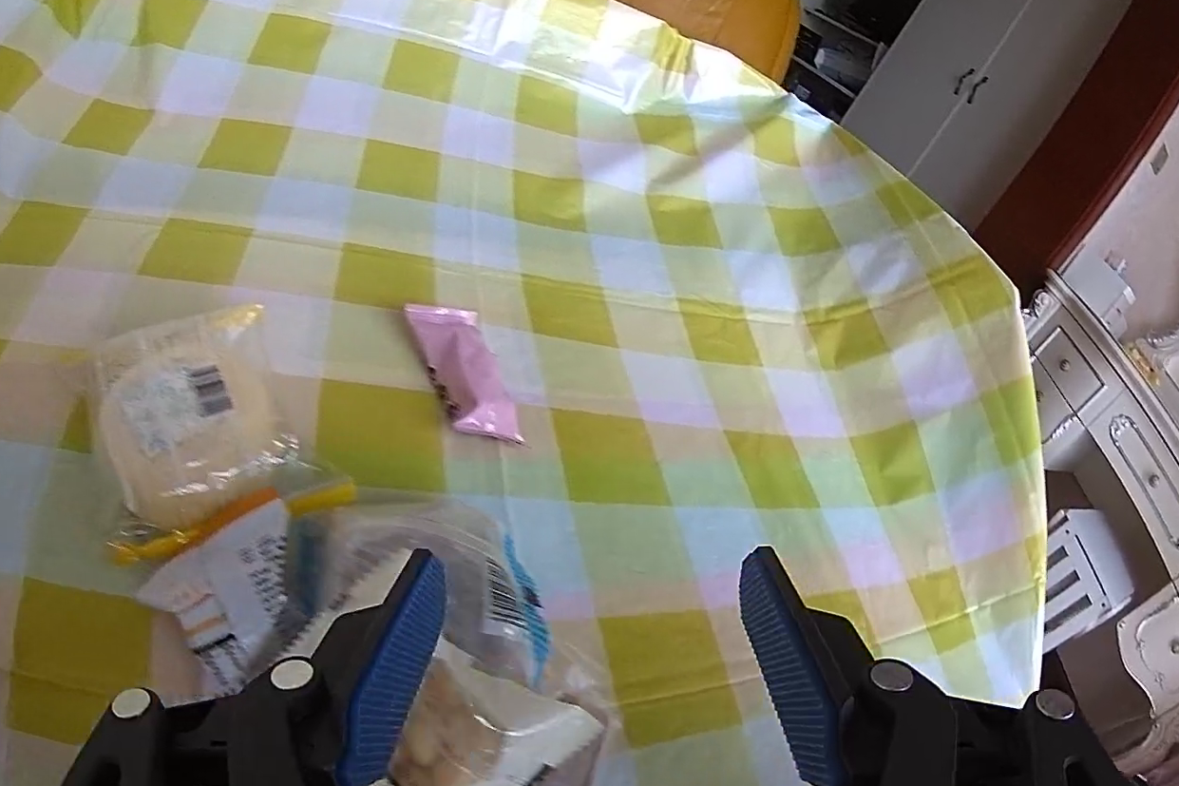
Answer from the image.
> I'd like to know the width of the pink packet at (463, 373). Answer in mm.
31 millimeters.
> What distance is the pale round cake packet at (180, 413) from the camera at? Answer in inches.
6.3 inches.
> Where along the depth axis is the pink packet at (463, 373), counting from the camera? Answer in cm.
25.8 centimeters.
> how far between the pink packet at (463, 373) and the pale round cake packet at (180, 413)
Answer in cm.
12.8 centimeters.
